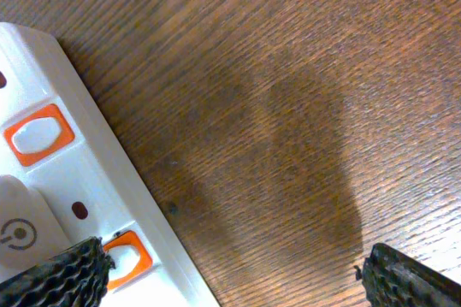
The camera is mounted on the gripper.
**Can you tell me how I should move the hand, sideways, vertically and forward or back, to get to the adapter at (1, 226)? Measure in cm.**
Left by 6.5cm, then up by 2.1cm, then back by 1.2cm.

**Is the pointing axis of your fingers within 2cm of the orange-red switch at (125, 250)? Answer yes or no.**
No.

